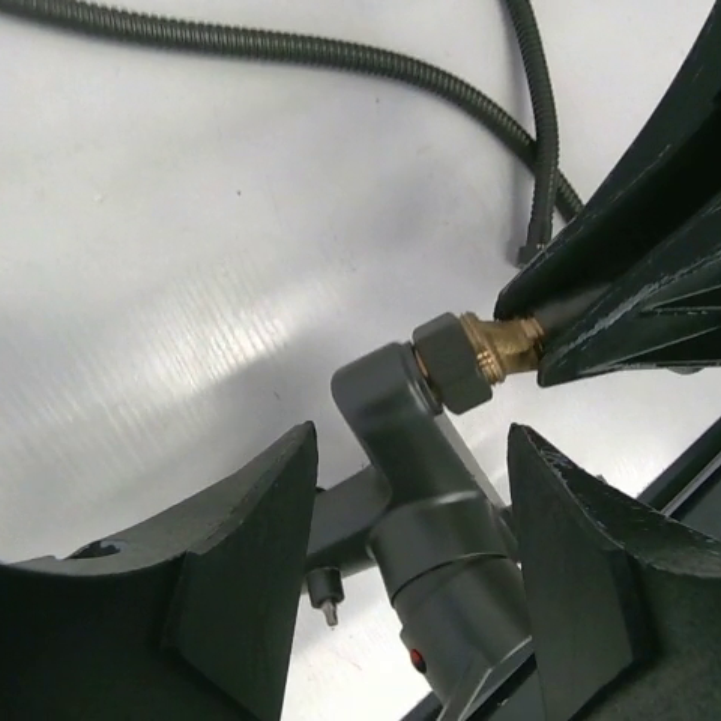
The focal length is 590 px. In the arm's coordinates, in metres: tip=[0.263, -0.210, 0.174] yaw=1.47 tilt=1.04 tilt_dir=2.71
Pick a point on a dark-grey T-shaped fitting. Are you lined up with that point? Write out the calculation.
Dark-grey T-shaped fitting: at (413, 496)
Going straight down, the gripper lands at: (360, 433)
Offset right in the image ≈ 0.019 m
Offset up in the image ≈ -0.020 m
Image right, in the arm's axes = (cos(yaw), sin(yaw)) = (cos(1.47), sin(1.47)) = (0.101, 0.995)
Image up, in the arm's axes = (-sin(yaw), cos(yaw)) = (-0.995, 0.101)
Move = offset right × image right + offset up × image up = 0.019 × (0.101, 0.995) + (-0.020) × (-0.995, 0.101) = (0.022, 0.017) m
New position = tip + move = (0.263, -0.210) + (0.022, 0.017) = (0.285, -0.193) m
Distance to move = √(0.022² + 0.017²) = 0.028 m
Lined up (within 0.02 m)? 0.028 ≥ 0.02, so no
